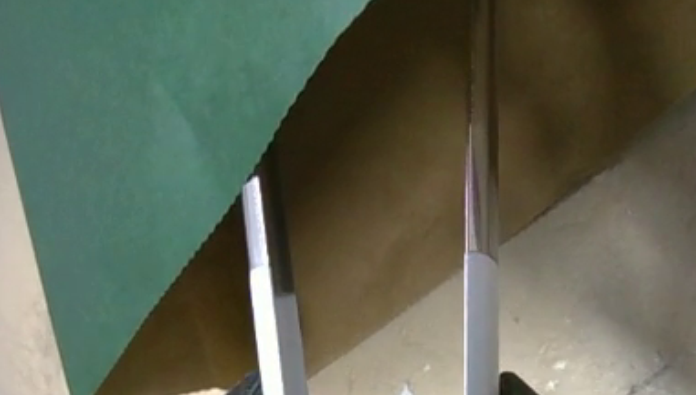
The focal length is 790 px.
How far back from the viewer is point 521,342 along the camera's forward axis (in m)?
0.185

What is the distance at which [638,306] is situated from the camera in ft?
0.533

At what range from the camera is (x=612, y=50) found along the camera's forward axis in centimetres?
17.2

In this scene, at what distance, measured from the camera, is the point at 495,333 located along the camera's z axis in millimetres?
125

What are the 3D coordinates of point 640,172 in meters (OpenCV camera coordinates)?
(0.062, -0.005, 0.165)

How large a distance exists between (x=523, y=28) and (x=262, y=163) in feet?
0.255

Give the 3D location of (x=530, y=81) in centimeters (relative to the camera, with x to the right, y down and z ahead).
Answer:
(4.2, -2.6, 18.3)

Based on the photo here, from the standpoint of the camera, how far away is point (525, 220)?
18.7 cm

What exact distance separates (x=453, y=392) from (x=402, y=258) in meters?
0.039

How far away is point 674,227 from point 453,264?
0.063 metres

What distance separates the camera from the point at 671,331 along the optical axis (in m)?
0.156

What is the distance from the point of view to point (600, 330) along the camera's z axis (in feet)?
0.554

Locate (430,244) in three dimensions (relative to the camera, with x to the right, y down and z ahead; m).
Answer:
(0.022, 0.013, 0.211)

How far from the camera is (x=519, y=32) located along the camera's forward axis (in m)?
0.184

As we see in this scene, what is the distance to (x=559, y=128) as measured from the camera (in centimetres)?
18.0
